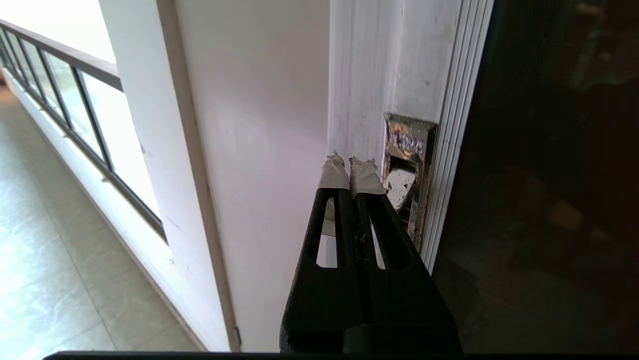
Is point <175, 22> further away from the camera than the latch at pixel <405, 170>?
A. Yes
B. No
A
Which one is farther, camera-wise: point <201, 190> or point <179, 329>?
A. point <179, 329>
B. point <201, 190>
A
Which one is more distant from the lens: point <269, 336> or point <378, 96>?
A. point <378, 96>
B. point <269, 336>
B
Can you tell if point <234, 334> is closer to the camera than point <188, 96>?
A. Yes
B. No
B
